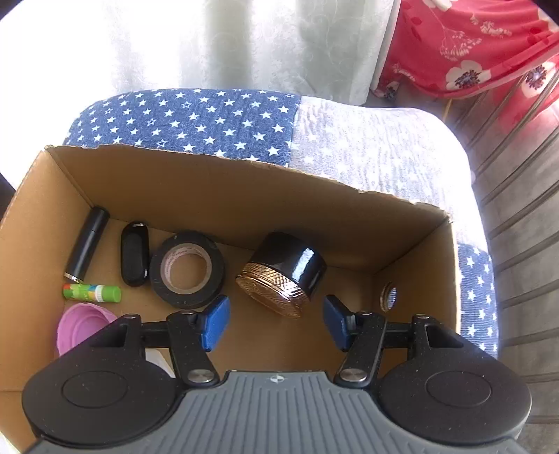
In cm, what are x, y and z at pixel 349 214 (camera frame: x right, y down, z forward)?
(4.3, -1.5, 15.6)

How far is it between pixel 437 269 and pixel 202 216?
0.171 meters

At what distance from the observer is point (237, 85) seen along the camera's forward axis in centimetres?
78.5

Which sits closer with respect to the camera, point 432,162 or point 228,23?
point 432,162

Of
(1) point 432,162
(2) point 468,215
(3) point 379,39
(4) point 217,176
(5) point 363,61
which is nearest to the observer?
(4) point 217,176

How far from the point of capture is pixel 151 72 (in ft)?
1.315

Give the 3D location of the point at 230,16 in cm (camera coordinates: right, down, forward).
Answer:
(-13.6, -62.2, 52.6)

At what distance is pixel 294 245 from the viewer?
0.600 ft

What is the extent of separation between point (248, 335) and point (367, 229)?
0.415 ft

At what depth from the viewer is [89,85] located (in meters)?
0.303

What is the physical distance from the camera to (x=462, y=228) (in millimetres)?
264

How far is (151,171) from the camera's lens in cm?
15.6

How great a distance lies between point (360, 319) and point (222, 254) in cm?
16.3

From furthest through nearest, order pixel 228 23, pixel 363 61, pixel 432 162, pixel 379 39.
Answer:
1. pixel 363 61
2. pixel 379 39
3. pixel 228 23
4. pixel 432 162

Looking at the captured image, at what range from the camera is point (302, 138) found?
297 millimetres

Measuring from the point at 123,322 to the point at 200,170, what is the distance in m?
0.101

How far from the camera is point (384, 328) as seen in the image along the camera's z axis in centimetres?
7.9

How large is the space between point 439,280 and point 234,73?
0.863 m

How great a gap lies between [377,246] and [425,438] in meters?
0.157

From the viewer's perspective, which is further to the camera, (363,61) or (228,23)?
(363,61)

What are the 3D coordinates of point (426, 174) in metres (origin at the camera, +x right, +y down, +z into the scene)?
(0.193, -0.084, 0.294)

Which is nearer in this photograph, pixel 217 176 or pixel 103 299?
pixel 217 176

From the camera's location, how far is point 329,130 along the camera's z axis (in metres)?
0.305
